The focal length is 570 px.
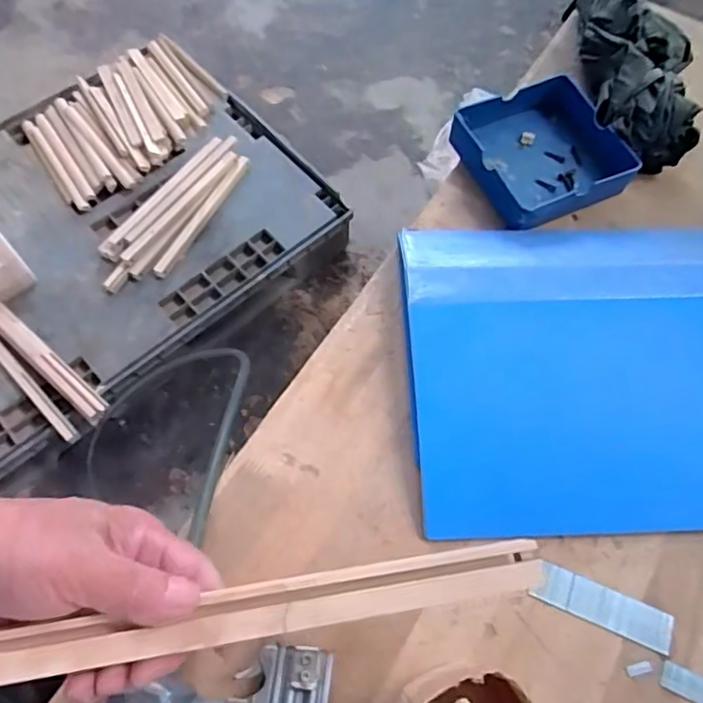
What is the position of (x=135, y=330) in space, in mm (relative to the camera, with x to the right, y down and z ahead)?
(-460, -44, 1222)

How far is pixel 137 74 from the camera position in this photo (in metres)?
1.455

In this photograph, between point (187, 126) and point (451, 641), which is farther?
point (187, 126)

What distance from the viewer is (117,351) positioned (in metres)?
1.204

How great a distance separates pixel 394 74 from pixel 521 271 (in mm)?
1487

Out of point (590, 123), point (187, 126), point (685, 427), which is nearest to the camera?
point (685, 427)

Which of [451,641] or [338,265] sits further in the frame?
[338,265]

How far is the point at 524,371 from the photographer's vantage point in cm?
49.5

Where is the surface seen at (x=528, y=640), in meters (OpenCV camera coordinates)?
(0.131, 0.214, 0.426)

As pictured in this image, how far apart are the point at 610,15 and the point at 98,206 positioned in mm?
1126

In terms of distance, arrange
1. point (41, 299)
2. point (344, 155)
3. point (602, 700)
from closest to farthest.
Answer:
point (602, 700) < point (41, 299) < point (344, 155)

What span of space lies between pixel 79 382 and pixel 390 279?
2.811 ft

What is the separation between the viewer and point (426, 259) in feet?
1.738

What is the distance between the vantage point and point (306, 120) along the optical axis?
1.667 m

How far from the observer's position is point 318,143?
1667 mm

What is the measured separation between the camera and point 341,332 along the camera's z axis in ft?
1.730

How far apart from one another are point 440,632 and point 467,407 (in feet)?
0.576

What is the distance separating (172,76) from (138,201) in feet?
1.266

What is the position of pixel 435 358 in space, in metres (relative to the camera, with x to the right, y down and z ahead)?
(0.072, 0.006, 0.493)

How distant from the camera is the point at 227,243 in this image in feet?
4.331

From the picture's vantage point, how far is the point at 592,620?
1.408ft

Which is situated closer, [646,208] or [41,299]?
[646,208]

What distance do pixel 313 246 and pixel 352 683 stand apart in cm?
105.1
